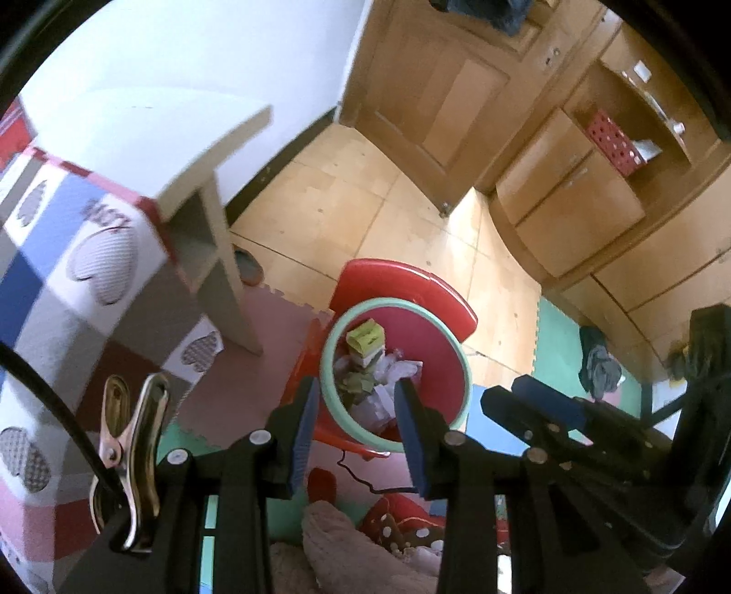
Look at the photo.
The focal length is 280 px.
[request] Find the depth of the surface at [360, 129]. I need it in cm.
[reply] It's roughly 136.0 centimetres from the lens.
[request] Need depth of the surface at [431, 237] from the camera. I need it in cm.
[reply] Its depth is about 119.5 centimetres.
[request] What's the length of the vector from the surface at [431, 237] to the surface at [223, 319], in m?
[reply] They're about 0.946 metres apart.
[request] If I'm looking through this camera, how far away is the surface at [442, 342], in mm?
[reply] About 489 millimetres.
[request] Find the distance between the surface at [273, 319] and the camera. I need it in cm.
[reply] Approximately 90.1 centimetres.
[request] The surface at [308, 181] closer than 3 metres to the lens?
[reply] Yes.
